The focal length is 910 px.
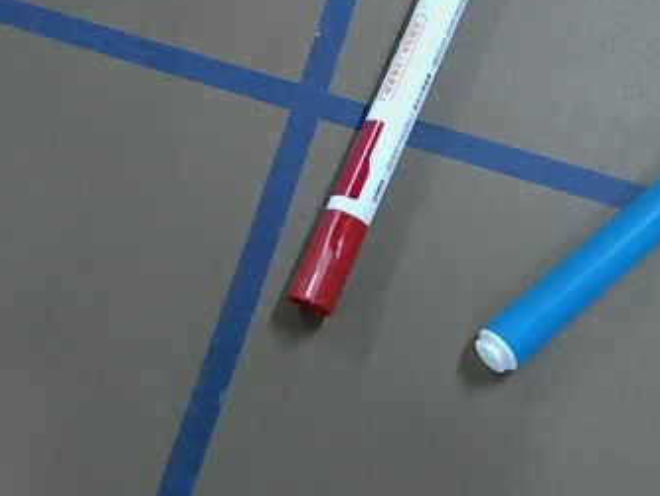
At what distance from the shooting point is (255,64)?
0.309 metres

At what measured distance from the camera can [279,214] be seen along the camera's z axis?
0.973 ft

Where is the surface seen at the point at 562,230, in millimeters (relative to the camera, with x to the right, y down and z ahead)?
(75, -6, 301)

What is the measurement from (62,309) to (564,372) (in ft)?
0.518

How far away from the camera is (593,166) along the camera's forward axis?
307 millimetres

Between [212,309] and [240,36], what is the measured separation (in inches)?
3.76

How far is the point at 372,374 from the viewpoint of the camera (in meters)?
0.286

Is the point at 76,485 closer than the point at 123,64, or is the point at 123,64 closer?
the point at 76,485

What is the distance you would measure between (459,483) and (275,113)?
131mm

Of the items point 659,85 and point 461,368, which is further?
point 659,85

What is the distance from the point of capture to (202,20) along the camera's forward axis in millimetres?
311

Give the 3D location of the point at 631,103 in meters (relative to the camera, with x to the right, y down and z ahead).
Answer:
(0.101, -0.049, 0.314)

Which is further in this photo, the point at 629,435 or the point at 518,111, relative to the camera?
the point at 518,111

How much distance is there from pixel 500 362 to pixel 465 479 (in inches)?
1.44

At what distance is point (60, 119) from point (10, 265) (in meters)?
0.052

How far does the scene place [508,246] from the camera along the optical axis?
0.980 feet

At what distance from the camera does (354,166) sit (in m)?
0.289

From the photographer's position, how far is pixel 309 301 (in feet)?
0.912

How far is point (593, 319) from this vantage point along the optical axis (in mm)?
295

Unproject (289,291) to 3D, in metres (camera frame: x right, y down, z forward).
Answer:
(-0.013, 0.014, 0.289)

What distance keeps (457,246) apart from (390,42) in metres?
0.075
